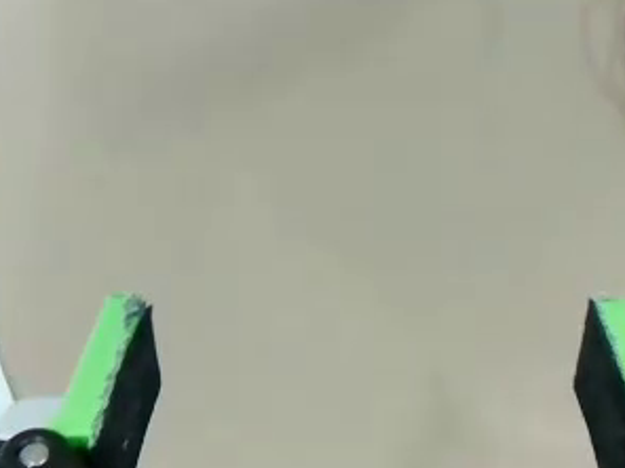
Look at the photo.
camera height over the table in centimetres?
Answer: 40.3
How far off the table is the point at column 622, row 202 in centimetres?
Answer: 0.0
